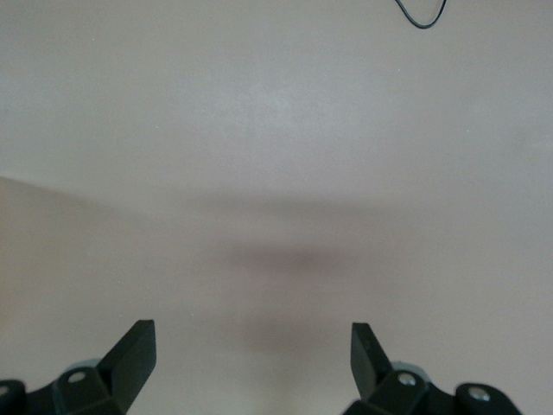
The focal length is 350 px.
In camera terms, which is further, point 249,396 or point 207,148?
point 249,396

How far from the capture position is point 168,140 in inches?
21.70

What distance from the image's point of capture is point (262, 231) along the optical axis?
1.903 ft

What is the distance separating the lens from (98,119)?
0.546m

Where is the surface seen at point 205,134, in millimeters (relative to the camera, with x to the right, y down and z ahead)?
(-123, -113, 550)

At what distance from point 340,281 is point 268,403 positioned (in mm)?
261

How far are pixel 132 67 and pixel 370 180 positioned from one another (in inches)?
16.36

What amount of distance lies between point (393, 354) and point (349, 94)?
509 millimetres

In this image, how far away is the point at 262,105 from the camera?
0.543 meters

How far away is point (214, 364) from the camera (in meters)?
0.615

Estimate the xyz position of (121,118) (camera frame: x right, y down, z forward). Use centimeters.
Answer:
(-25.4, -13.8, 54.6)

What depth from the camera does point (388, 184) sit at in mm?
565

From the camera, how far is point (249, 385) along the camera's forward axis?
62.1 centimetres

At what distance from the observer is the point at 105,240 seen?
0.579 m

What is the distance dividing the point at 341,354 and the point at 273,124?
1.499 ft

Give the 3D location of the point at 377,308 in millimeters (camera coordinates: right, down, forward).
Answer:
(167, 181, 603)

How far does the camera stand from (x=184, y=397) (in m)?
0.622

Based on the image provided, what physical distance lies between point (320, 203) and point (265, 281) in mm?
166

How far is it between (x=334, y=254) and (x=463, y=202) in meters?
0.229

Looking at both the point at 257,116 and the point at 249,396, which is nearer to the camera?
the point at 257,116
